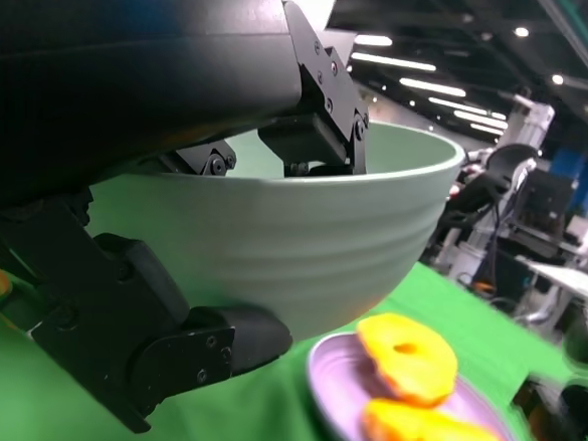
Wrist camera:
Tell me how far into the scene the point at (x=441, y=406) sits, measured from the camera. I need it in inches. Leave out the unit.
15.1
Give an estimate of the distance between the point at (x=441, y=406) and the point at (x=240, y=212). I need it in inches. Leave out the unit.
15.1
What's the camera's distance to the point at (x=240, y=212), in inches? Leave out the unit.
3.5
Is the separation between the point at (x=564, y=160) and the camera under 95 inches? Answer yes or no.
no
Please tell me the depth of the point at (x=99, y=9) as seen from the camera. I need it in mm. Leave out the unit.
50
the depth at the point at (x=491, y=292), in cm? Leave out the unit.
289.2
